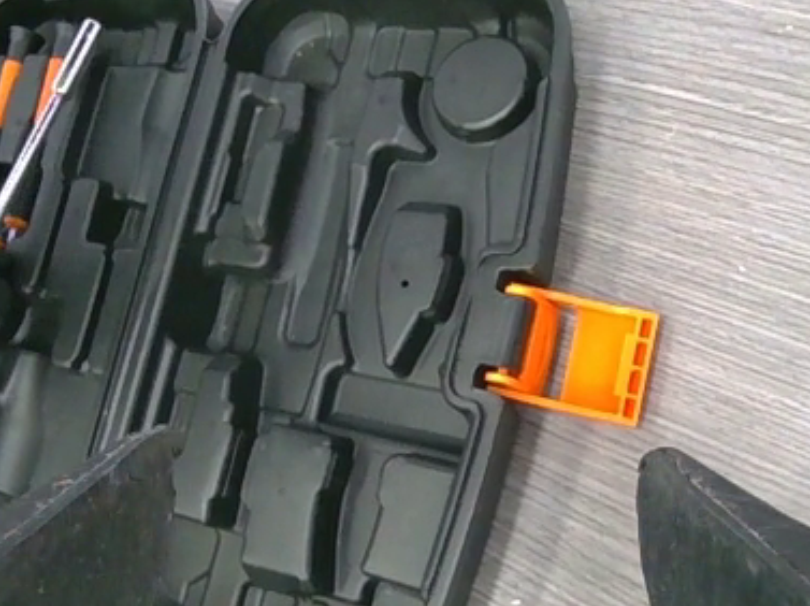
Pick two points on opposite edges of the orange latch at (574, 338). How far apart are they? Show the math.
Real size ~ 3.6 cm
Opposite edges: (559, 409), (583, 300)
Apparent size = sqrt((583 - 559)**2 + (409 - 300)**2) = 112 px
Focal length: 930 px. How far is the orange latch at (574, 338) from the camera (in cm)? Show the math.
Distance from the camera = focal length * real size / apparent size = 930 * 3.6 / 112 = 29.9 cm
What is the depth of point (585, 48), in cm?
33.0
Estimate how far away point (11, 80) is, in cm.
41.7
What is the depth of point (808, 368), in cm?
27.5
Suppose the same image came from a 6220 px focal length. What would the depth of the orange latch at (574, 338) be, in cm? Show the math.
Distance from the camera = focal length * real size / apparent size = 6220 * 3.6 / 112 = 199.9 cm
